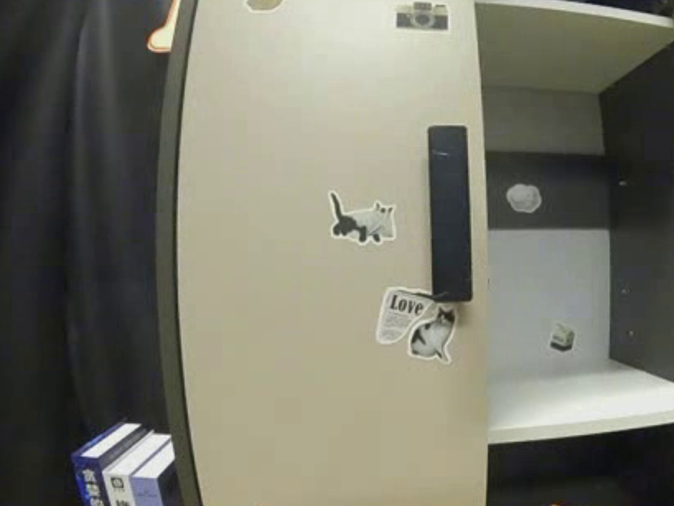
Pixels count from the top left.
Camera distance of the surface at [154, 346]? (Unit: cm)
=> 87.1 cm
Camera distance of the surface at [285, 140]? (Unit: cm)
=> 41.1 cm
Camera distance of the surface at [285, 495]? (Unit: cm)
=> 40.7 cm
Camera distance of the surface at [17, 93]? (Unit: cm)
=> 72.4 cm
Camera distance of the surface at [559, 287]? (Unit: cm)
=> 68.9 cm
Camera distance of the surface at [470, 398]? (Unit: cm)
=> 39.9 cm
